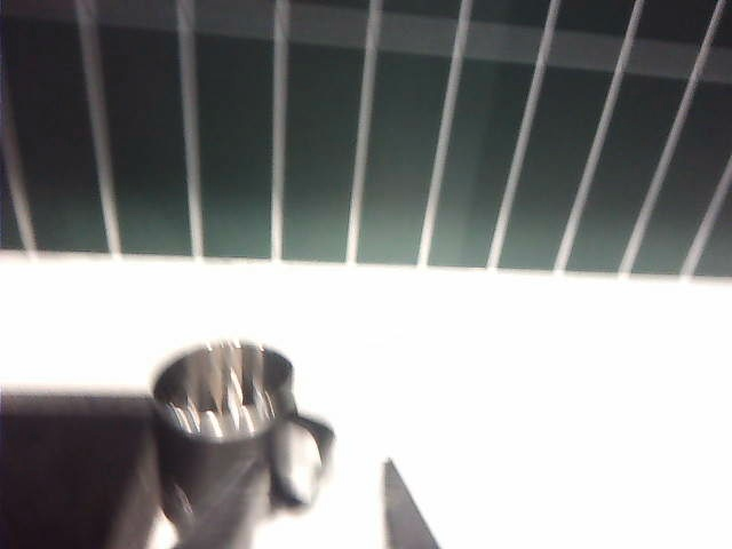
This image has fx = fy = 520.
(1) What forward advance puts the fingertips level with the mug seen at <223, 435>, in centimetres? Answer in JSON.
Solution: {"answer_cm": 13.0}
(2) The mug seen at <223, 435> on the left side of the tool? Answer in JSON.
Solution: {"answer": true}
